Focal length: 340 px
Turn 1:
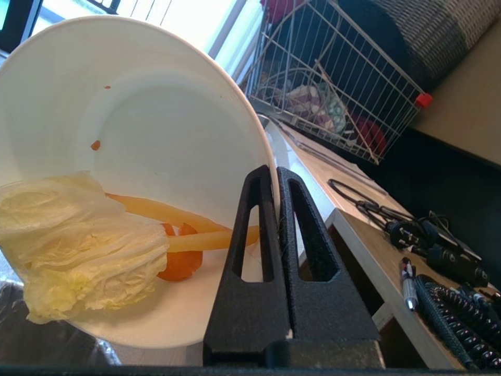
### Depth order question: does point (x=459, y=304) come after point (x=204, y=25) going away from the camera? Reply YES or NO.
NO.

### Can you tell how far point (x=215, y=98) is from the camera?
The camera is 14.5 cm from point (x=215, y=98).

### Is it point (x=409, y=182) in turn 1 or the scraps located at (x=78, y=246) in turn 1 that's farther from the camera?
Point (x=409, y=182) in turn 1 is further.

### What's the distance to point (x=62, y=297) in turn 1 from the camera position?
Depth: 13.8 cm.

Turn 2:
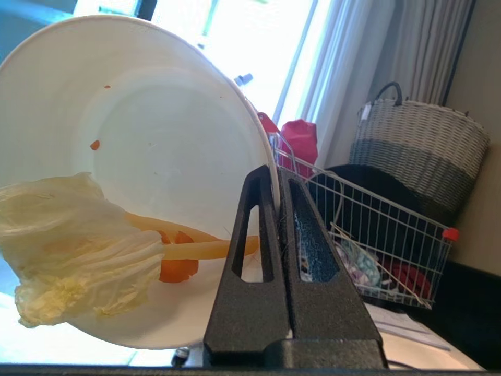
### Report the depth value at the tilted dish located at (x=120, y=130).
It's roughly 16.1 cm from the lens.

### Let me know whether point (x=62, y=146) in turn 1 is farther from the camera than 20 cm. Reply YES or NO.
NO.

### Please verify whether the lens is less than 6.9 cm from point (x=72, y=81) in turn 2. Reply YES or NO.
NO.

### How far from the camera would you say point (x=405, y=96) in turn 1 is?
The camera is 93.1 cm from point (x=405, y=96) in turn 1.

